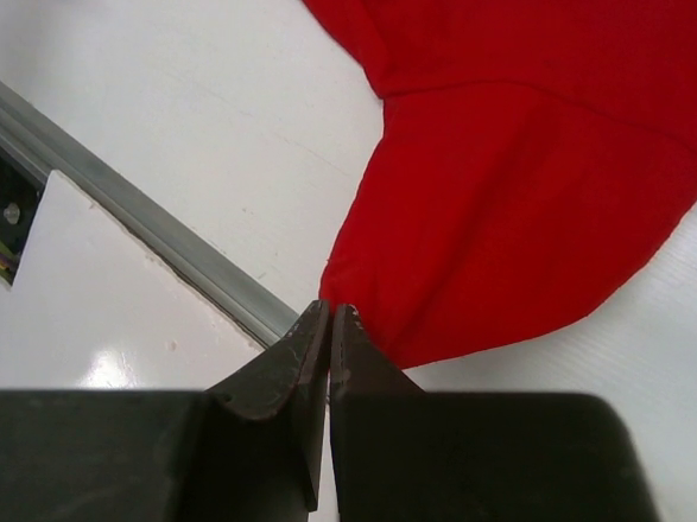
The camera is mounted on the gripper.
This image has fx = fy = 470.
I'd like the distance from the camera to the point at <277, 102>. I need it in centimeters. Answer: 30.2 cm from the camera.
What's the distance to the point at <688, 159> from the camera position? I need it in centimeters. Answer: That's 19.4 cm.
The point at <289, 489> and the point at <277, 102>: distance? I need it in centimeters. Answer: Roughly 27.3 cm in a straight line.
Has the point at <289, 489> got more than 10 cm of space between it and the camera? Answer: No.
